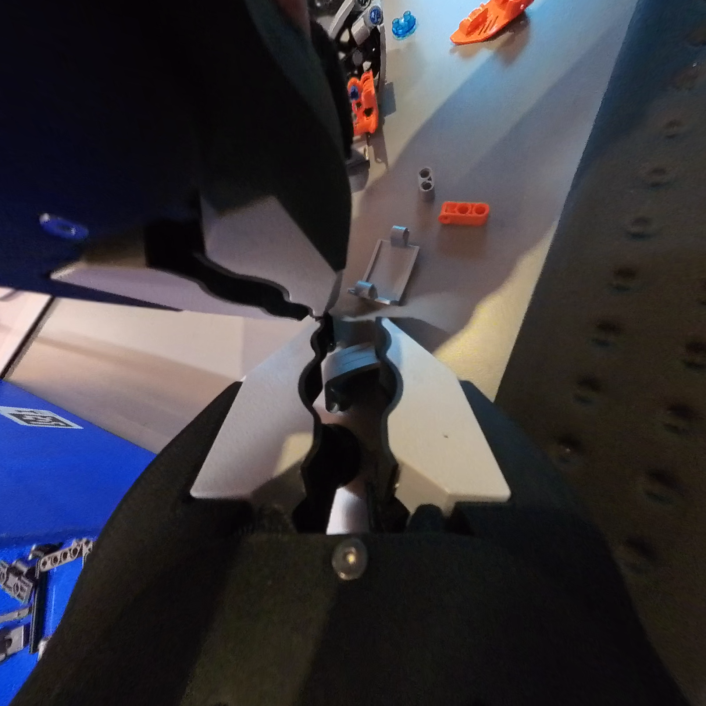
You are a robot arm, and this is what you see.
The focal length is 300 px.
(1) Which object lies further away from the lens, the surface at x=310, y=225 or the surface at x=611, y=412?
Solution: surface at x=611, y=412
(2) Which object lies further away from the lens, the surface at x=239, y=151 or the surface at x=546, y=130?
Solution: surface at x=546, y=130
(3) Which object lies further away from the lens, the surface at x=346, y=13 or the surface at x=502, y=399?
Solution: surface at x=346, y=13
(4) I need to know: is the surface at x=197, y=351 over 30 centimeters from the camera?
Solution: no
(5) The surface at x=310, y=225 to the surface at x=611, y=412, how far? In centimeters, please. Leave out the unit.
Solution: 11.2
